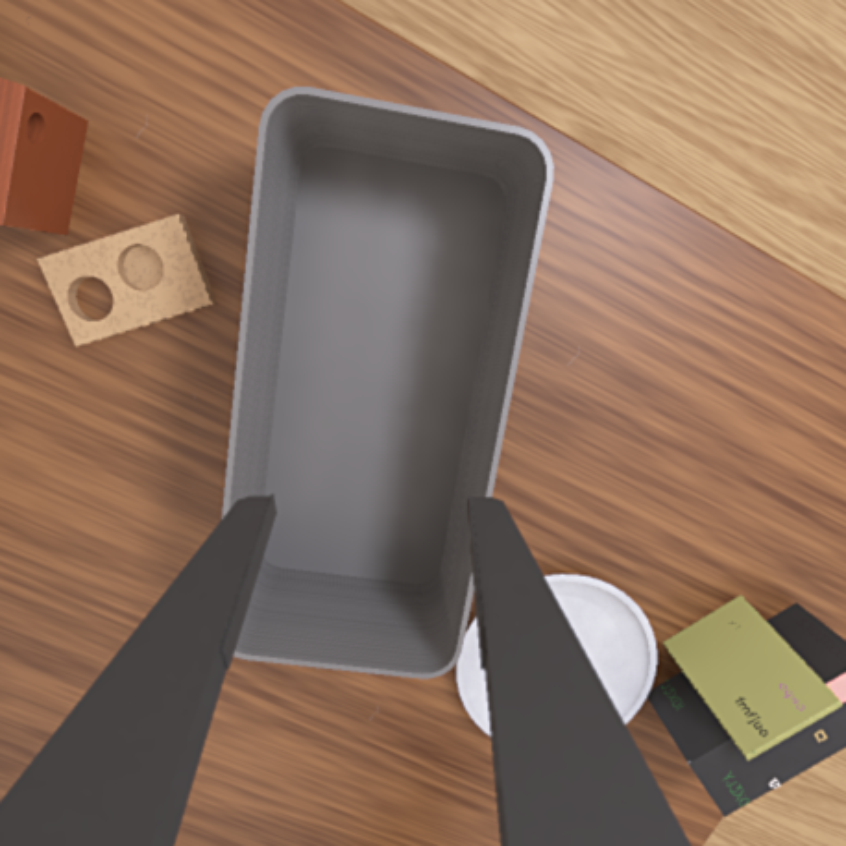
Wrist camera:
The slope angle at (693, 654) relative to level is 69 degrees.
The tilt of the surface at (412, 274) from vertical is 90 degrees.
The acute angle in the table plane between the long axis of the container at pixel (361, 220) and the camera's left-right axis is 81 degrees.
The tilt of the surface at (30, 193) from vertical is 0 degrees.
